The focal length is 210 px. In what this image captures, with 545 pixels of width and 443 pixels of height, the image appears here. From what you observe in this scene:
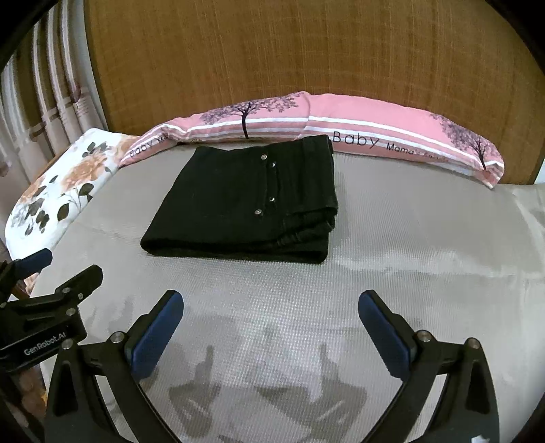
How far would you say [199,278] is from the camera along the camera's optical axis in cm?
24.2

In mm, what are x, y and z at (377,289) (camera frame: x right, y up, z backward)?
(121, -65, -210)

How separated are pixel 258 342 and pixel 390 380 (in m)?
0.141

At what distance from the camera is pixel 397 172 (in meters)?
0.350

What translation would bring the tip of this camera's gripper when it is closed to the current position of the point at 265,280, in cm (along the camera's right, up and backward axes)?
(-0.8, -1.9, -10.5)

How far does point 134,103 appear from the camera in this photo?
615 millimetres

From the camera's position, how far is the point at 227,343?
0.189 m

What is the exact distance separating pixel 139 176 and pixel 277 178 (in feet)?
1.252

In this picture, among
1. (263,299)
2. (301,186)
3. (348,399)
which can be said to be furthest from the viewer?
(301,186)

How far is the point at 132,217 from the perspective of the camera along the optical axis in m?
0.338

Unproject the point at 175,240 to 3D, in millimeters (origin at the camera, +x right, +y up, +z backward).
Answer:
(-122, -12, -249)

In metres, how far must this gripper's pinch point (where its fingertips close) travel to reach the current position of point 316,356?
0.104

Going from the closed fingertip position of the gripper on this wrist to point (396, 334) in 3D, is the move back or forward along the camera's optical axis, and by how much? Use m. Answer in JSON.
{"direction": "back", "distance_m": 0.059}

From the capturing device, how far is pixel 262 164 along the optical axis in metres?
0.308

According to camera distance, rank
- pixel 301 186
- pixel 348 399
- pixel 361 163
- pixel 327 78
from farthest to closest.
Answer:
1. pixel 327 78
2. pixel 361 163
3. pixel 301 186
4. pixel 348 399

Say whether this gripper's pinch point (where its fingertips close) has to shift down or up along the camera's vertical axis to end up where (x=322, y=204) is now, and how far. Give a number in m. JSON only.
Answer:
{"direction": "up", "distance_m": 0.065}

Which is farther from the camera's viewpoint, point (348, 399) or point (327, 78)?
point (327, 78)

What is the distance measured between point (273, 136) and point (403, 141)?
10.81 inches

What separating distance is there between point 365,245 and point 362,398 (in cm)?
18.4

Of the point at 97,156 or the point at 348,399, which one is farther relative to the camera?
the point at 97,156

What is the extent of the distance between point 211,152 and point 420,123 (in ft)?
1.463

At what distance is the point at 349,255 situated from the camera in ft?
0.801

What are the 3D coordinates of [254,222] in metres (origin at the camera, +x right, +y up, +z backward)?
(-0.020, 0.011, -0.256)

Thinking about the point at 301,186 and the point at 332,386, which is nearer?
the point at 332,386

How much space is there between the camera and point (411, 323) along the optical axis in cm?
17.6

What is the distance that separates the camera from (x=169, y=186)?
0.388 metres

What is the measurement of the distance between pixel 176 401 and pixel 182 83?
0.799 m
